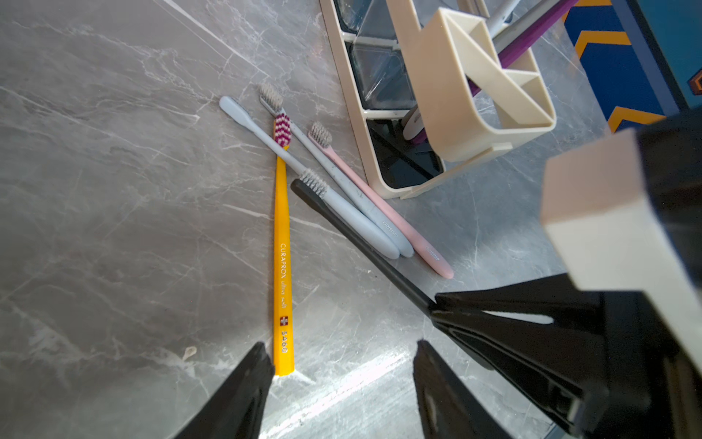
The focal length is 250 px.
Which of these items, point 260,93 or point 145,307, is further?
point 260,93

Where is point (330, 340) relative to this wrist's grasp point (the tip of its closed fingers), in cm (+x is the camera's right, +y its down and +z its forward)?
(-1.0, 3.9, 9.2)

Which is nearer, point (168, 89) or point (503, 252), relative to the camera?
point (168, 89)

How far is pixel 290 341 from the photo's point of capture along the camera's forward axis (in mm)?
169

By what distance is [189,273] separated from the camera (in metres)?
0.162

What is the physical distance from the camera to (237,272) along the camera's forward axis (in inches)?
6.81

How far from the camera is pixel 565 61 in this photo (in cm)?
45.3

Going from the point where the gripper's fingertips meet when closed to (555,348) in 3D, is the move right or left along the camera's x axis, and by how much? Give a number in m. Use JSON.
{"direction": "right", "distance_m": 0.091}

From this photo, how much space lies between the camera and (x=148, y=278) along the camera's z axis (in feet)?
0.505

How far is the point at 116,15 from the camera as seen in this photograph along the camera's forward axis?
0.179 meters

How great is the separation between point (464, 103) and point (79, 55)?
0.818 feet

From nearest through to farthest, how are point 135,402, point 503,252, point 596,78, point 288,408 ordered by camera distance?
point 135,402 → point 288,408 → point 503,252 → point 596,78

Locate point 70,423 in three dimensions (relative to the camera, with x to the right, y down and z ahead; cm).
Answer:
(-14.3, 10.2, 12.9)

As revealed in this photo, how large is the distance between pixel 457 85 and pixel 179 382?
0.748ft

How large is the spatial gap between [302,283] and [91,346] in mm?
123

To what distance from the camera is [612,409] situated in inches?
3.61

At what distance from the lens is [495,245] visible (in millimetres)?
277

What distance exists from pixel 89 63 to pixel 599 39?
2.647 feet

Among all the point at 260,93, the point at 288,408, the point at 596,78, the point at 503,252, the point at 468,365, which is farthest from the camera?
the point at 596,78

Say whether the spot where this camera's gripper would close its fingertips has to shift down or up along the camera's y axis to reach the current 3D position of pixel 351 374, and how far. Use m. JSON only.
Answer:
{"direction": "down", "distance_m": 0.064}

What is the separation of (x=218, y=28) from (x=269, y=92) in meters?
0.066

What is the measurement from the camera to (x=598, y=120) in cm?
45.2

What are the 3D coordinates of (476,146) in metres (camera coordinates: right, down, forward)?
(0.078, -0.037, 0.145)

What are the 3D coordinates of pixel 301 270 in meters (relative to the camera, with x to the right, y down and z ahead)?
(-0.032, 0.040, 0.190)

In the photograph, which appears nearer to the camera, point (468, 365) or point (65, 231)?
point (65, 231)

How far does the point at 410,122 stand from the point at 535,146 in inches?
9.73

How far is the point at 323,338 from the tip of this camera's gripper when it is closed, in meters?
0.099
